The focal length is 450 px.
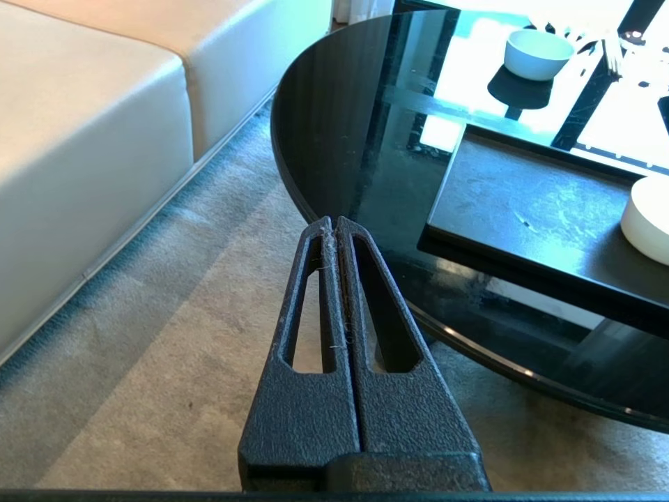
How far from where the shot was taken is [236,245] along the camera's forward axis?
1088 mm

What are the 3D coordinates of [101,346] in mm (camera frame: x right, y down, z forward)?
(-465, 191, 863)

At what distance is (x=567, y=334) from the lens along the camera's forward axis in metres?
0.46

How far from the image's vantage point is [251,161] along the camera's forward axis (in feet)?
4.31

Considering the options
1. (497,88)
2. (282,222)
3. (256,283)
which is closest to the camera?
(497,88)

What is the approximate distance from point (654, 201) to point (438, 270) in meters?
0.27

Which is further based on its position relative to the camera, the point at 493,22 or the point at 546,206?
the point at 493,22

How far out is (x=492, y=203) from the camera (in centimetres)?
58.5

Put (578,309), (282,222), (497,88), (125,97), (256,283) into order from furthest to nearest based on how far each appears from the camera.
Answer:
(282,222)
(256,283)
(497,88)
(125,97)
(578,309)

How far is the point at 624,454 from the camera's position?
0.85 m

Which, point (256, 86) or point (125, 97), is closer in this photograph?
point (125, 97)

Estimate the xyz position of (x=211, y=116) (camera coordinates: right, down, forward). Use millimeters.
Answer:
(-286, -309, 1034)

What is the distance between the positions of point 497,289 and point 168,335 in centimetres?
66.6

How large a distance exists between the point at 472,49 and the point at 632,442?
2.612ft

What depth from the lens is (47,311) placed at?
732 millimetres

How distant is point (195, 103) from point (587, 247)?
0.78 metres

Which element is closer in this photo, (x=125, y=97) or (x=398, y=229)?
(x=398, y=229)

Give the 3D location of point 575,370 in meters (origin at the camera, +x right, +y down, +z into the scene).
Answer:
(0.222, 0.111, 0.437)

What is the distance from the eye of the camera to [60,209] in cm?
66.4

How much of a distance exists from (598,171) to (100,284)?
3.134ft

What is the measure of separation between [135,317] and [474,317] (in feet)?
2.37

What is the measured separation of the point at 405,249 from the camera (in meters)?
0.52

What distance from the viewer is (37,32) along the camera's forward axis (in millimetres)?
816
